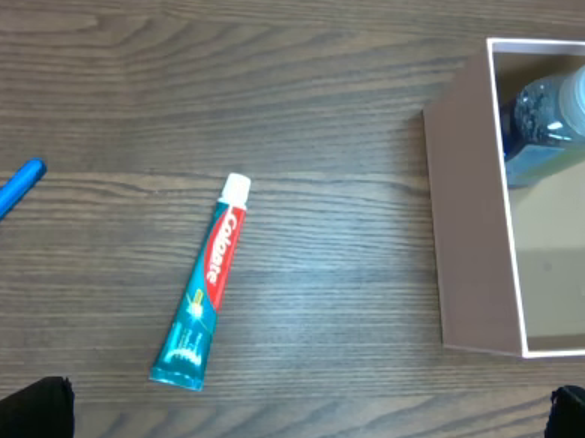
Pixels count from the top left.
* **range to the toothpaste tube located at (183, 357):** 315 millimetres.
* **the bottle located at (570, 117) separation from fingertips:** 251 millimetres.
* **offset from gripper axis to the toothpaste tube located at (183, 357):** Left by 84 millimetres; down by 140 millimetres.
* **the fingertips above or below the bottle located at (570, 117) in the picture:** Below.
